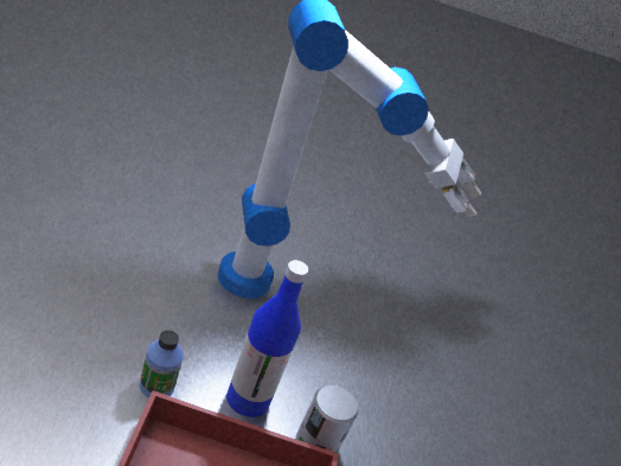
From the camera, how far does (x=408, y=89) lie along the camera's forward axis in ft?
3.953

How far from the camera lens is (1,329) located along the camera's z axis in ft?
3.874

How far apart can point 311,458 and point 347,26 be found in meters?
1.992

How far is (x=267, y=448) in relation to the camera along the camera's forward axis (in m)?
1.124

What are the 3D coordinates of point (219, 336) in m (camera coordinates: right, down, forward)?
(-0.165, 0.187, 1.314)

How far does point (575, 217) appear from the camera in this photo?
2.088m

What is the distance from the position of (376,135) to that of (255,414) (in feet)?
3.714

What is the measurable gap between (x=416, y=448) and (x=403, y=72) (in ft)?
2.121

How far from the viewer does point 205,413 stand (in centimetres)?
110.0

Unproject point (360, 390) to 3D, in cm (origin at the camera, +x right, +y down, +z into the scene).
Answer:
(9.1, 28.6, 131.3)

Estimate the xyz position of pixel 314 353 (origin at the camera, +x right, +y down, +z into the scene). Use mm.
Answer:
(8, 225, 1351)

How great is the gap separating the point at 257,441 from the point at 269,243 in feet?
1.239

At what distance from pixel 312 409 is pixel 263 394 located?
0.089 metres

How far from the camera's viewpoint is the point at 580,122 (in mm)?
2685

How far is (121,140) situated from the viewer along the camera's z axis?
171.2 cm

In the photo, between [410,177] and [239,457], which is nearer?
[239,457]

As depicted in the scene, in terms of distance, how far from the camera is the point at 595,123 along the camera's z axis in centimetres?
272.2

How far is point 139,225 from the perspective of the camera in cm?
148.8

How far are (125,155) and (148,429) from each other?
2.481ft
